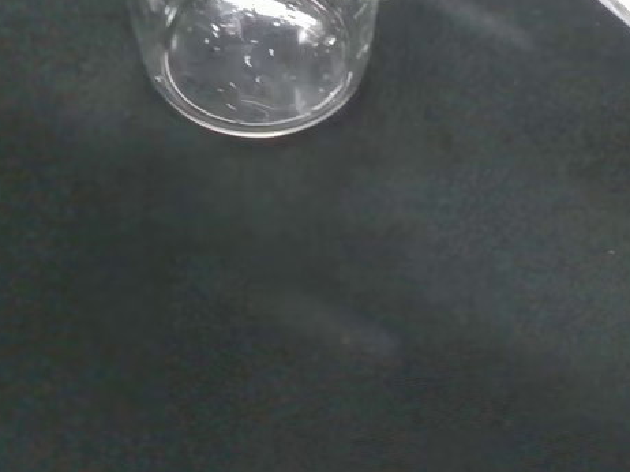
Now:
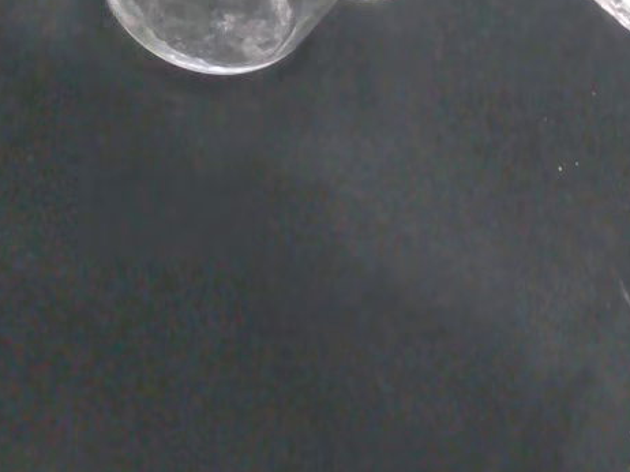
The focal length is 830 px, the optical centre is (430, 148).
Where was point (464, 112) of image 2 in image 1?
[555, 135]
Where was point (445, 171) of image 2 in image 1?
[541, 200]
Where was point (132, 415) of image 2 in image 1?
out of view
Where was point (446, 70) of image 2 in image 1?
[527, 94]
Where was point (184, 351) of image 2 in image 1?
[254, 429]
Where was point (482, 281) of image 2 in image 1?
[607, 319]
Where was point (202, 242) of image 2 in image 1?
[266, 307]
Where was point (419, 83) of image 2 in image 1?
[496, 113]
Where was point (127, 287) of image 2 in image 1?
[188, 363]
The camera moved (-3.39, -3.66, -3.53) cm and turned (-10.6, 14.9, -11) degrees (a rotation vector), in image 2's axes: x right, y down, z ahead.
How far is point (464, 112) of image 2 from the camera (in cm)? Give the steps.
In image 1: (555, 135)
Lens distortion: small
Corrected for the turn = (555, 135) rotated by (10.6, -14.9, 11) degrees = (354, -17)
Parallax in y = -17 - 112 = -129 px
Pixels from centre = -17 - 148 = -165 px
Depth = (focal length · move down - pixels from centre · move ahead) / parallax = (830 · (-3.66) - (-165) · (-3.53)) / (-129) = (-3037.8 - 582.45) / (-129) = -3620.25 / (-129) = 28.1 cm
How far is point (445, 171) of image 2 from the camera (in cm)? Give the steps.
In image 1: (541, 200)
Lens distortion: small
Corrected for the turn = (541, 200) rotated by (10.6, -14.9, 11) degrees = (328, 45)
Parallax in y = 45 - 171 = -126 px
Pixels from centre = 45 - 148 = -103 px
Depth = (focal length · move down - pixels from centre · move ahead) / parallax = (830 · (-3.66) - (-103) · (-3.53)) / (-126) = (-3037.8 - 363.59) / (-126) = -3401.39 / (-126) = 27.0 cm
